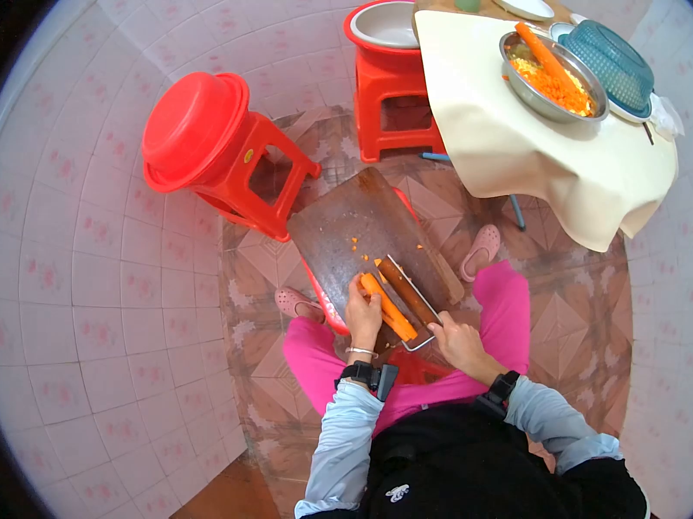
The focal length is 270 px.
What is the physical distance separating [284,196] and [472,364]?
86.6 cm

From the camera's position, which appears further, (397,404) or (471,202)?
(471,202)

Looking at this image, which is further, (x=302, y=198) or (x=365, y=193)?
(x=302, y=198)

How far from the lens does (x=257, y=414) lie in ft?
3.566

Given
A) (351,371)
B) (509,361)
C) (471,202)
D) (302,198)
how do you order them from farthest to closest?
1. (302,198)
2. (471,202)
3. (509,361)
4. (351,371)

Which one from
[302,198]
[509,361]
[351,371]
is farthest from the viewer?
[302,198]

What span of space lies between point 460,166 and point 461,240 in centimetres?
61.2

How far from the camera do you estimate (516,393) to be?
1.037ft

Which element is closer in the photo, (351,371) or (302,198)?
(351,371)

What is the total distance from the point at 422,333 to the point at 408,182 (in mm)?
737

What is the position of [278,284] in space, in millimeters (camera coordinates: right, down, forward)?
(-292, 106, 1111)

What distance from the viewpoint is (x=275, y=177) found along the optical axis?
48.32 inches

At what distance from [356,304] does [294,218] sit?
0.882 feet

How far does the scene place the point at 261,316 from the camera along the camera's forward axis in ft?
3.718

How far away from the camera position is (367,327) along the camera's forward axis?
45.2 centimetres

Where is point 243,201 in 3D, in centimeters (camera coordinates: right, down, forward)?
(-33.8, -18.7, 80.8)

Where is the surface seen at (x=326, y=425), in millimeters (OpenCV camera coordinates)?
(-36, 255, 353)

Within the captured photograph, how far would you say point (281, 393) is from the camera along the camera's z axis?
1.064 meters

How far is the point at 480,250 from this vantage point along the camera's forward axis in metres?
0.934

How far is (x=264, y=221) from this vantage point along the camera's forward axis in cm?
97.1

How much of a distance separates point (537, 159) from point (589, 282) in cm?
101.9

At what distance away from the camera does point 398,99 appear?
116.9 centimetres

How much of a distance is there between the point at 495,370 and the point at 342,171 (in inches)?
39.82
